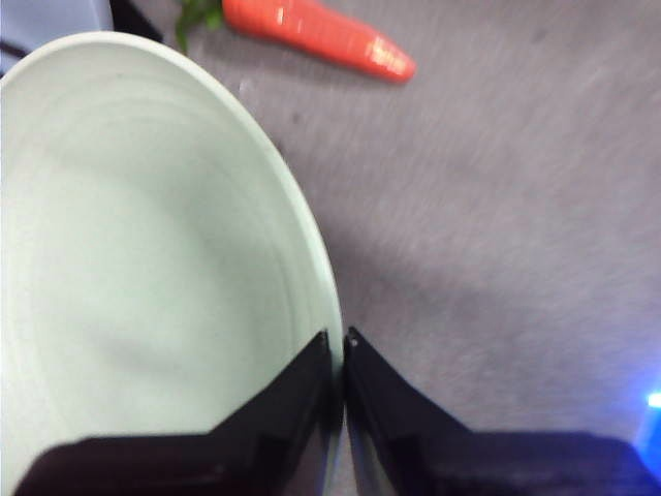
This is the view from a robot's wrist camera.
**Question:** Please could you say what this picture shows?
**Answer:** It shows a dark gripper at the edge of a pale green plate, with a carrot lying nearby on a greyish surface.

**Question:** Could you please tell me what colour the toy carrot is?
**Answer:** The carrot is a bright orange-red.

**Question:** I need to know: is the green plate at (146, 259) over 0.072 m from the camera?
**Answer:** yes

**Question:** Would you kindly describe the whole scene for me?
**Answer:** A pale, round dish fills much of the left side, with dark gripper fingers at its rim along the bottom of the view. An orange-red carrot with a bit of green at its end lies near the top on a greyish surface. There is also a bright blue glow at the lower right edge and a pale bluish object partly visible in the top left corner.

